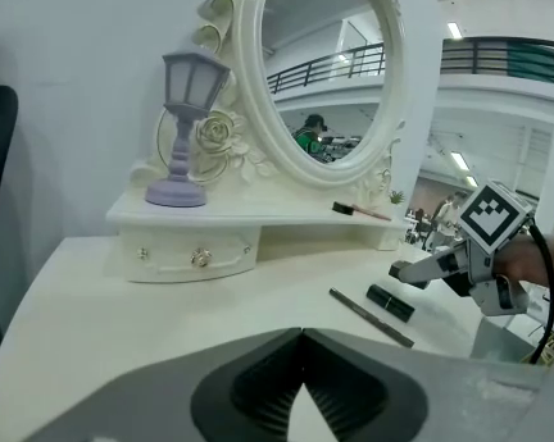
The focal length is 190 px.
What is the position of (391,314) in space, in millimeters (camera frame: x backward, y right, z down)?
(-227, 160, 132)

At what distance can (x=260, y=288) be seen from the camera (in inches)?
9.62

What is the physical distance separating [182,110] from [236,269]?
206 mm

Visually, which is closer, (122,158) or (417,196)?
(122,158)

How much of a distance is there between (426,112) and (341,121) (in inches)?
135.72

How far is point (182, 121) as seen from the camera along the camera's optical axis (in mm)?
202

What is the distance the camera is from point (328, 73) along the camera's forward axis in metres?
3.589

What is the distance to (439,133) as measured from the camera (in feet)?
9.377

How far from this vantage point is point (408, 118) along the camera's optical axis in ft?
1.814

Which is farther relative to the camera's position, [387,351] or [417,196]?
[417,196]

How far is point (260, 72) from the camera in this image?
0.279 meters

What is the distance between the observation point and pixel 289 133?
34.9cm

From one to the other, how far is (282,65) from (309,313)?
5969 millimetres

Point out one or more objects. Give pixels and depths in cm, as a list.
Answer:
- lipstick (389,301): 23.4 cm

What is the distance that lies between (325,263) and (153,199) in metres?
0.297

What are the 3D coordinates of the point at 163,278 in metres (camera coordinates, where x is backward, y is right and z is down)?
(-0.209, -0.135, 0.066)

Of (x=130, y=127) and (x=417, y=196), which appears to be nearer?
(x=130, y=127)

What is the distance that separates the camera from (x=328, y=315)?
0.697 feet
